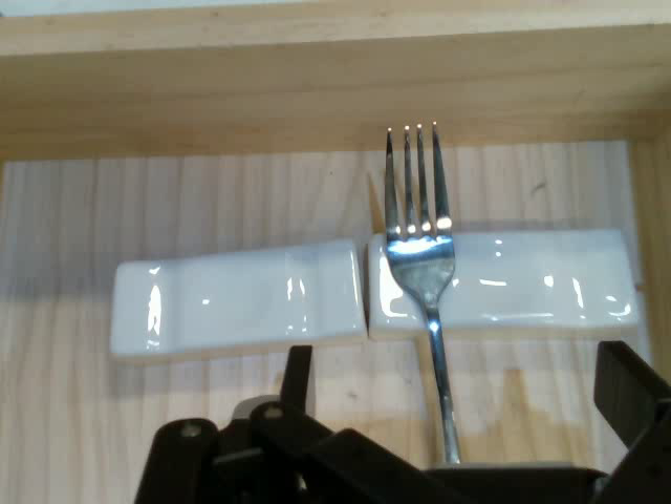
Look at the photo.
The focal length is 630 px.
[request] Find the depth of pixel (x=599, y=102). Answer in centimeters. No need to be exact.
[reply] Approximately 25 centimeters.
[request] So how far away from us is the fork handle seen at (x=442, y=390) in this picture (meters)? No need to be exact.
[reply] Roughly 0.25 meters from the viewpoint.
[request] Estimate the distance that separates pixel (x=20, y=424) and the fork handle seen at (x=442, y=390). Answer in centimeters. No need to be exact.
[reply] Roughly 18 centimeters.
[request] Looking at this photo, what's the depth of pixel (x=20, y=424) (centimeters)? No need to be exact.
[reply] Roughly 27 centimeters from the viewpoint.
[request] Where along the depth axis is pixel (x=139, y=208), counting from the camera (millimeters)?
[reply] Estimated at 294 millimeters.
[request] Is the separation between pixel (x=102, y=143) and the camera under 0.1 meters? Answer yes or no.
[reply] no
